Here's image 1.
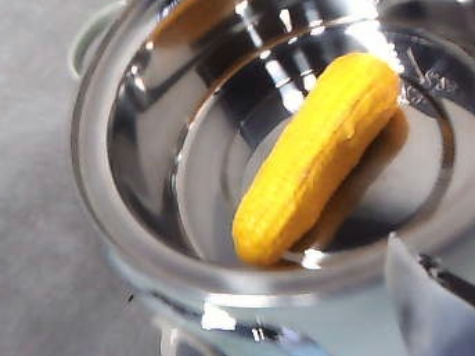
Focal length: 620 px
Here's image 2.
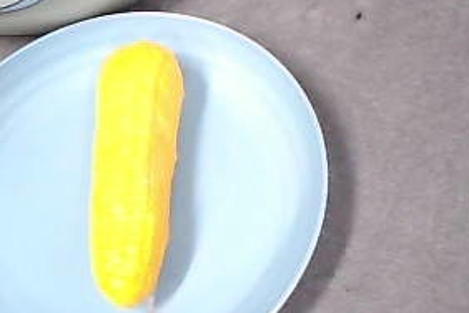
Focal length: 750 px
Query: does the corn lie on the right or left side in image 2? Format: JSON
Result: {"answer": "left"}
